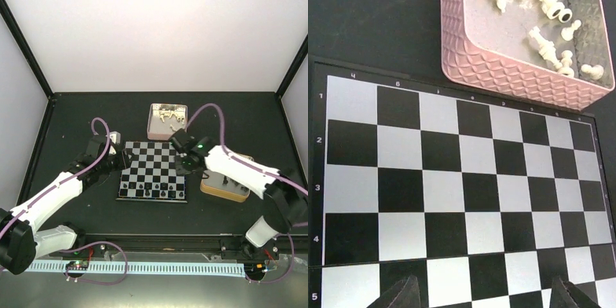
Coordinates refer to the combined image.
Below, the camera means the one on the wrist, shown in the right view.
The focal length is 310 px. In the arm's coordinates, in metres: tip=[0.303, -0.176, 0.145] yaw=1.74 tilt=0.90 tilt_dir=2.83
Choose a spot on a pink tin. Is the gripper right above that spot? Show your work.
Pink tin: at (507, 75)
Spot straight below the gripper: (392, 292)
Gap right in the image ≈ 0.078 m
Gap up in the image ≈ 0.183 m
Image right, in the arm's axes = (cos(yaw), sin(yaw)) = (cos(1.74), sin(1.74)) = (-0.168, 0.986)
Image up, in the arm's axes = (-sin(yaw), cos(yaw)) = (-0.986, -0.168)
Move = gap right × image right + gap up × image up = 0.078 × (-0.168, 0.986) + 0.183 × (-0.986, -0.168) = (-0.194, 0.046) m
Goal = tip + move = (0.303, -0.176) + (-0.194, 0.046) = (0.109, -0.130) m
Length of the move = √((-0.194)² + 0.046²) = 0.199 m
Lined up (within 0.02 m)? 0.199 ≥ 0.02, so no
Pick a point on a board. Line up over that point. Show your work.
Board: at (468, 189)
Spot straight below the gripper: (392, 292)
Gap right in the image ≈ 0.050 m
Gap up in the image ≈ 0.078 m
Image right, in the arm's axes = (cos(yaw), sin(yaw)) = (cos(1.74), sin(1.74)) = (-0.168, 0.986)
Image up, in the arm's axes = (-sin(yaw), cos(yaw)) = (-0.986, -0.168)
Move = gap right × image right + gap up × image up = 0.050 × (-0.168, 0.986) + 0.078 × (-0.986, -0.168) = (-0.085, 0.036) m
Goal = tip + move = (0.303, -0.176) + (-0.085, 0.036) = (0.218, -0.140) m
Length of the move = √((-0.085)² + 0.036²) = 0.092 m
Lined up before the move (within 0.02 m)? 0.092 ≥ 0.02, so no
